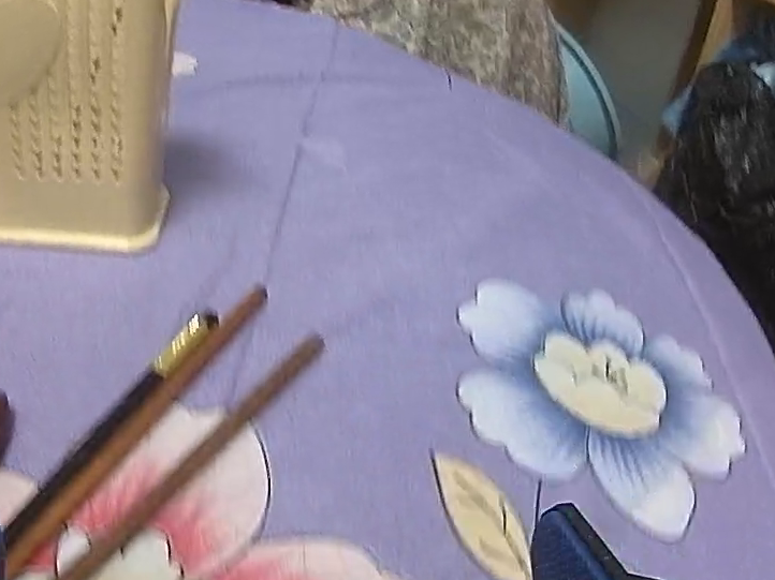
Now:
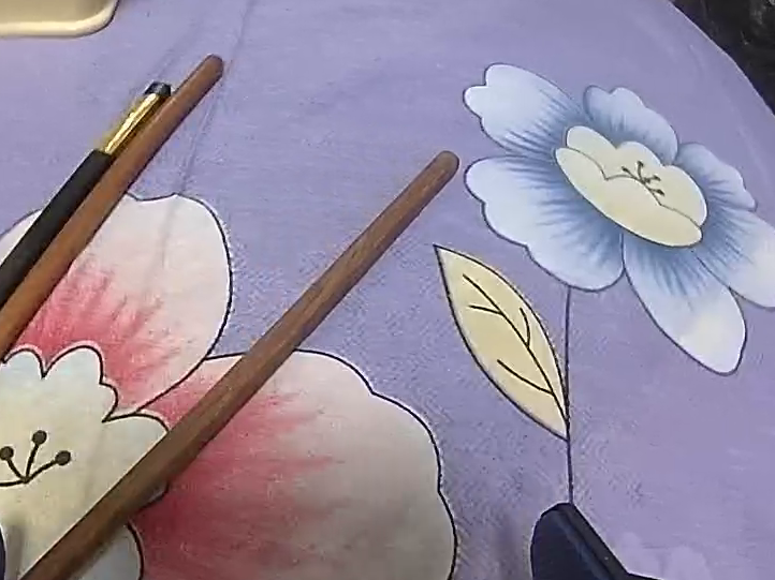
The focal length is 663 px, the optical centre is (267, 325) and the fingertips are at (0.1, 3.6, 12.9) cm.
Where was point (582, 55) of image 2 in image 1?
[562, 261]
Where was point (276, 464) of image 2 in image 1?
out of view
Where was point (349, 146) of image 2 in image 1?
[360, 365]
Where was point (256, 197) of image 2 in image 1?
[285, 413]
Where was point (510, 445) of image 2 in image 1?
out of view
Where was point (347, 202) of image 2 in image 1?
[358, 414]
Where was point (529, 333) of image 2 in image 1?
[506, 519]
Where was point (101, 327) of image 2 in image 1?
[167, 517]
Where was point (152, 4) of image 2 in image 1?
[193, 226]
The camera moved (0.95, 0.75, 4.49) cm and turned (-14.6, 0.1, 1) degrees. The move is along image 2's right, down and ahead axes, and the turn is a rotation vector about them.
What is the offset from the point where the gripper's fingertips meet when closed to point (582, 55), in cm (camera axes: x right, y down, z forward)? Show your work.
In image 1: (562, 261)
Lens distortion: too large to triangulate
Estimated depth ≈ 26.3 cm
Right of the camera ≈ 14.6 cm
Down from the camera ≈ -12.5 cm
Offset = (right, down, depth) - fingertips = (14.6, -12.5, 26.3) - (0.1, 3.6, 12.9) = (14.5, -16.1, 13.4) cm
Between the fingers? no
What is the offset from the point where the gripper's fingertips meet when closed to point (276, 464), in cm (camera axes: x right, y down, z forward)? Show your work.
In image 1: out of view, so can't triangulate
Estimated depth ≈ 13.6 cm
Right of the camera = (x - centre x) × depth / focal length = (276 - 267) × 13.6 / 663 = 0.2 cm
Down from the camera = (y - centre y) × depth / focal length = (464 - 325) × 13.6 / 663 = 2.9 cm
Offset = (right, down, depth) - fingertips = (0.2, 2.9, 13.6) - (0.1, 3.6, 12.9) = (0.1, -0.7, 0.7) cm
Between the fingers? maybe
